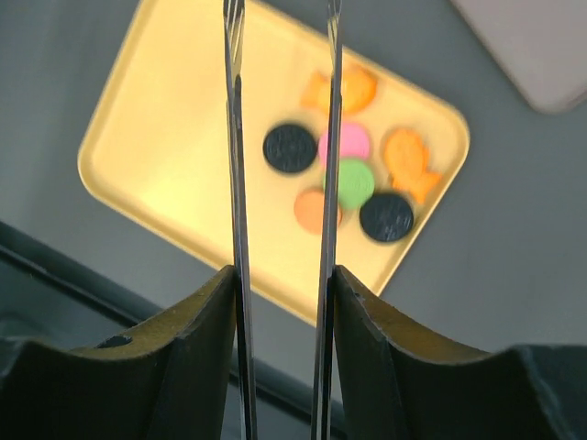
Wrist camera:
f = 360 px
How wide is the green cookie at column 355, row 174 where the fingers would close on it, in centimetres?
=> about 3.0 centimetres
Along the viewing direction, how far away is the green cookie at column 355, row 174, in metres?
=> about 0.303 metres
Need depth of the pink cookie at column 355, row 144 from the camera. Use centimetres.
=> about 30.7 centimetres
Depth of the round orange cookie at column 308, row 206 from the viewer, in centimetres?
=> about 31.6 centimetres
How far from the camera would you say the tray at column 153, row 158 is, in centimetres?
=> about 33.9 centimetres
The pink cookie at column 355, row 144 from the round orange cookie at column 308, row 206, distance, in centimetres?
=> about 6.7 centimetres
